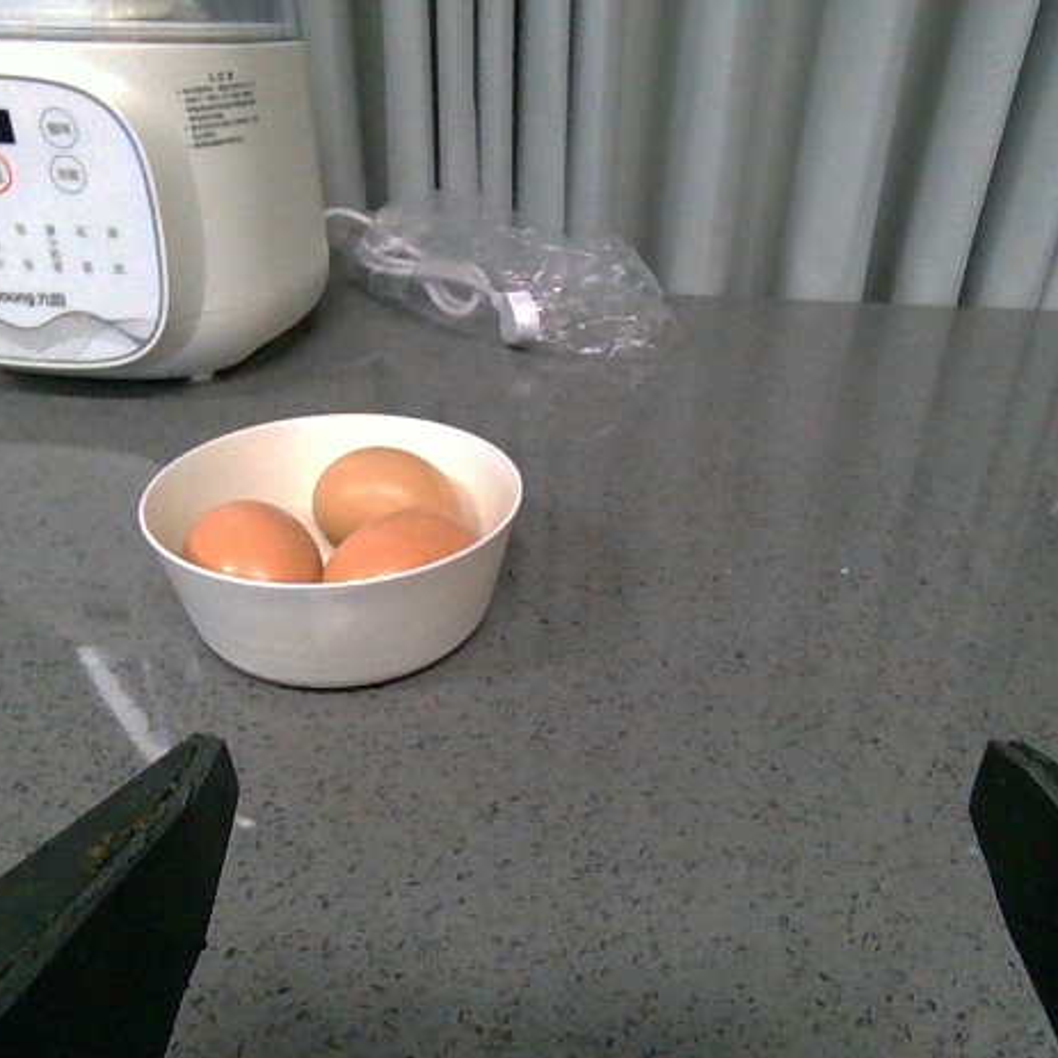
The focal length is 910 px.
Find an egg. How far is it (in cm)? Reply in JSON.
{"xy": [245, 538], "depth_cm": 26.7}
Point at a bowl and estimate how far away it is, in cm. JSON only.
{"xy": [371, 629], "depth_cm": 25.4}
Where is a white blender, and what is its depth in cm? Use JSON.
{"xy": [87, 172], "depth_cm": 40.6}
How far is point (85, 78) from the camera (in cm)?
39.0
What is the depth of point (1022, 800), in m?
0.092
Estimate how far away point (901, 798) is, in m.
0.242
